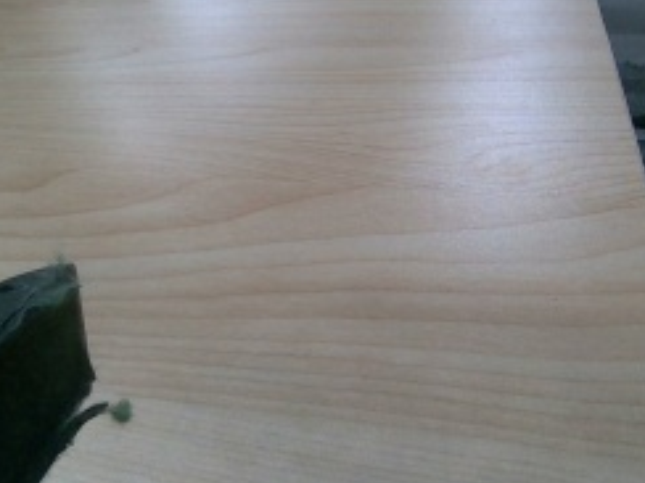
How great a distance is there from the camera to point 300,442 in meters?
0.129

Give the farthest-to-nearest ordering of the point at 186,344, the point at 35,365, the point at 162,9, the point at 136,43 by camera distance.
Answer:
the point at 162,9 > the point at 136,43 > the point at 186,344 > the point at 35,365

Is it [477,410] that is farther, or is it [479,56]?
[479,56]

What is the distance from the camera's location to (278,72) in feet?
0.830

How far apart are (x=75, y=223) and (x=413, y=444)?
0.436ft

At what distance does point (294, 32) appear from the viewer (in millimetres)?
280

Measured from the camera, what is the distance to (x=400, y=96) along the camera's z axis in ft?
0.753

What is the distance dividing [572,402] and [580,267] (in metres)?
0.043

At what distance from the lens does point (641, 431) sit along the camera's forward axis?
123mm

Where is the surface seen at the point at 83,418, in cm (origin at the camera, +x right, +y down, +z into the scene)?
(-5.8, 4.3, 13.7)

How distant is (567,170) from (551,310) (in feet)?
0.197

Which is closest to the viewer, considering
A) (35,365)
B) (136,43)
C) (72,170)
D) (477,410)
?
(35,365)

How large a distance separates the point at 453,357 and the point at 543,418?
24 millimetres

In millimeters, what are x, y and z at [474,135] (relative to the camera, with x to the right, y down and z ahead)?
(54, -38, 205)

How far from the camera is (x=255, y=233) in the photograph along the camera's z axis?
180mm

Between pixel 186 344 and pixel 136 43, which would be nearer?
pixel 186 344

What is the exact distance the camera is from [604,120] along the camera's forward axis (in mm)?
206

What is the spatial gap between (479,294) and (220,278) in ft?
0.241

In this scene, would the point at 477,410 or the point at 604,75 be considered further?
the point at 604,75

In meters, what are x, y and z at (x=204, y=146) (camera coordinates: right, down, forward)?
(-0.044, -0.036, 0.217)

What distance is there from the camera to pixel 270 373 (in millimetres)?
143

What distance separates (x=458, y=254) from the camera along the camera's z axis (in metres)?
0.165

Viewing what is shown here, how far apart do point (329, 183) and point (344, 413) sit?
0.086 m
